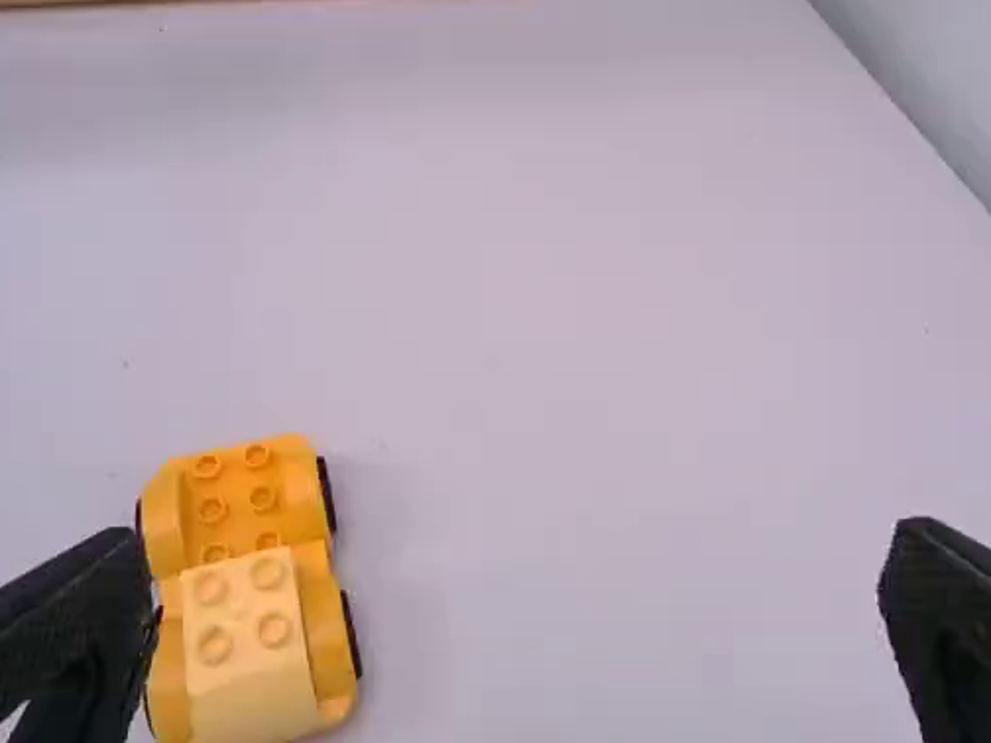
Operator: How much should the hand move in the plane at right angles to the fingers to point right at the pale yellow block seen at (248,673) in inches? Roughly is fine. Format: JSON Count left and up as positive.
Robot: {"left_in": 3, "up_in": -4}
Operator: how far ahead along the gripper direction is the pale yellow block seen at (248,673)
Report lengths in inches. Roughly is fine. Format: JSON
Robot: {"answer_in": 3}
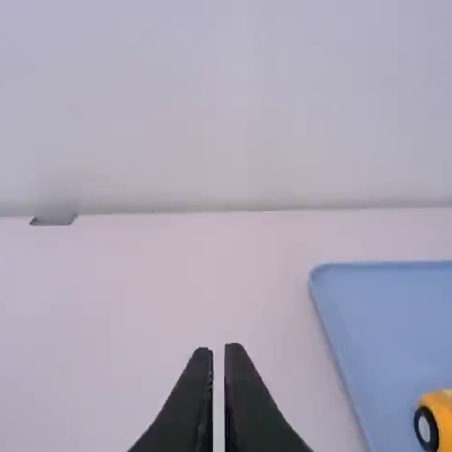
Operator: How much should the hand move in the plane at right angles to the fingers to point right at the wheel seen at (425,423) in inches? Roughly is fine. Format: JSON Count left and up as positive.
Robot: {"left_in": -6, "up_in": -7}
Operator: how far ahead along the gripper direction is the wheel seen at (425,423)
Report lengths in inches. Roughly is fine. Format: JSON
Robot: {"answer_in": 4}
